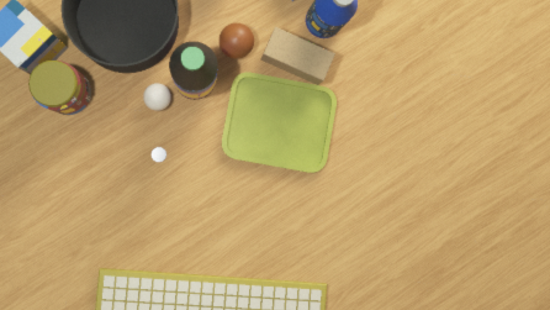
How far from the camera would you say the bottle at <331, 10> is? Reply in plain English. Relative to the camera, the bottle at <331, 10> sits at a depth of 101.3 cm.
Can you tell how far the pot at <105, 5> is from the camera? Reply in plain English. The pot at <105, 5> sits 111.5 cm from the camera.
Checking: how far is the spot at <398, 203> from my camera right now? Reply in plain English. The scene depth at the spot at <398, 203> is 116.0 cm.
How far does the spot at <323, 30> lie from the point of view of this shot? Reply in plain English. Measured from the camera, the spot at <323, 30> is 109.3 cm away.
What's farther from the viewpoint: the spot at <190, 88> or the spot at <215, 236>? Reply in plain English. Of the two, the spot at <190, 88> and the spot at <215, 236>, the farther is the spot at <215, 236>.
what is distance of the spot at <176, 273> to the camera
Reply in plain English. The spot at <176, 273> lies at roughly 111.5 cm from the camera.
What's the z-distance of the spot at <48, 125> from the camera? Reply in plain English. The distance from the camera to the spot at <48, 125> is 110.7 cm.
